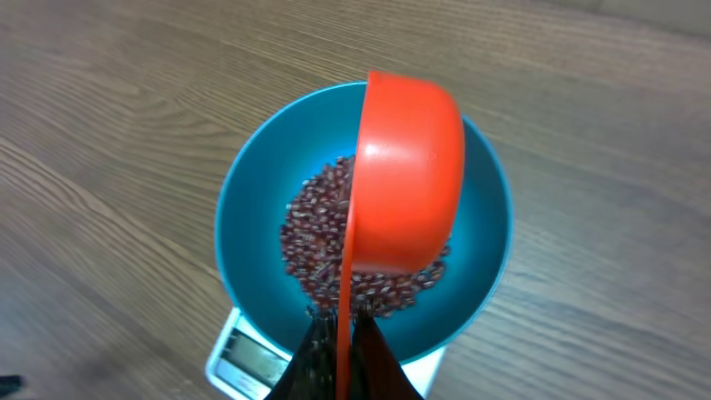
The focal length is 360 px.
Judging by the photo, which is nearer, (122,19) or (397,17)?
(397,17)

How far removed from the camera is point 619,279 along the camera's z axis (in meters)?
0.26

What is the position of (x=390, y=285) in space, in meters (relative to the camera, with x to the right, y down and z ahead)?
(0.025, 0.057, 0.239)

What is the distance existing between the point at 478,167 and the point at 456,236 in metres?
0.06

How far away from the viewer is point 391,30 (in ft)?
1.20

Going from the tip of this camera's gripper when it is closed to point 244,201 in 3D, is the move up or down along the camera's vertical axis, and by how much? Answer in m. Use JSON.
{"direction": "up", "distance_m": 0.033}

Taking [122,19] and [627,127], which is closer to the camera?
[627,127]

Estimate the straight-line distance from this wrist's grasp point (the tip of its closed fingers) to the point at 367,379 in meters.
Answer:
0.04

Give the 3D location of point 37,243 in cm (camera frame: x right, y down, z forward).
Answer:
(-31.7, 4.6, 35.8)

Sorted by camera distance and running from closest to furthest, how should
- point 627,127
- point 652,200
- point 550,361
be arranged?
point 550,361
point 652,200
point 627,127

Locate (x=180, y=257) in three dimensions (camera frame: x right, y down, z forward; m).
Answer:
(-0.155, 0.053, 0.324)

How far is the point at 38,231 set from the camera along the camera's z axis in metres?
0.36

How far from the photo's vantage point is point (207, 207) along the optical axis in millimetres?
336

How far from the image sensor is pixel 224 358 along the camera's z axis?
27.2 cm

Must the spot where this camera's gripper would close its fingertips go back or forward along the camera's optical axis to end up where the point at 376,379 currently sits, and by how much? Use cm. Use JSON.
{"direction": "back", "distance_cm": 3.5}

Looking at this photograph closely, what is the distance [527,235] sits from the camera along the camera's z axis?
0.28m

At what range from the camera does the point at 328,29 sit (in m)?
0.38

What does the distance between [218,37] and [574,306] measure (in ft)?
1.42

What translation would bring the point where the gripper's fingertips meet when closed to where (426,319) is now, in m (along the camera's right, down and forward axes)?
(0.045, 0.039, 0.126)

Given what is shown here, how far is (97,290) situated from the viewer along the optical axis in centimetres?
32.8

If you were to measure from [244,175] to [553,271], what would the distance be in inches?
9.12

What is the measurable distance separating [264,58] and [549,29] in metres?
0.28

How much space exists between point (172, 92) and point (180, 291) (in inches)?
8.56

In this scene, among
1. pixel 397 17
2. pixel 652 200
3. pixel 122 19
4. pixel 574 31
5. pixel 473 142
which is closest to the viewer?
pixel 473 142

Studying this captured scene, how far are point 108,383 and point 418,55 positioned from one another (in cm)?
40.2

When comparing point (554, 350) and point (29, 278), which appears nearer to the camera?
point (554, 350)

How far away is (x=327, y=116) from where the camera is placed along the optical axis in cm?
24.5
